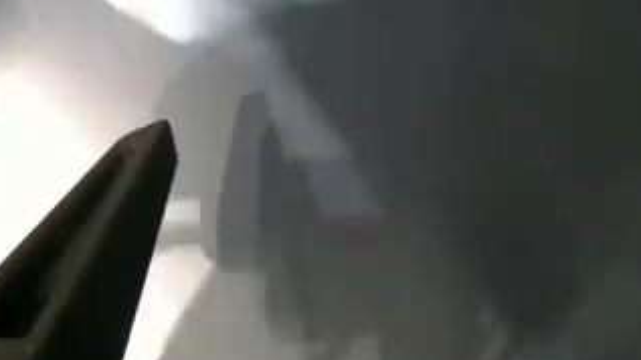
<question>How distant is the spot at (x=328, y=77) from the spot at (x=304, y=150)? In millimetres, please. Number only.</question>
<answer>22</answer>
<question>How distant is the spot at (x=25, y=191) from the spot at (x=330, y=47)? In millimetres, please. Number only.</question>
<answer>90</answer>
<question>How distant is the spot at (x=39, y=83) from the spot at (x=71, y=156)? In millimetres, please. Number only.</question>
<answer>20</answer>
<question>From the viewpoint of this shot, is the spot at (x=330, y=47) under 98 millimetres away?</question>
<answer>No</answer>
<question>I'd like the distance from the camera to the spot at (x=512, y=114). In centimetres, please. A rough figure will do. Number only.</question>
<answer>20</answer>
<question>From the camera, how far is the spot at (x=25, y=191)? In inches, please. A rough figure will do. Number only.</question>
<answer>7</answer>
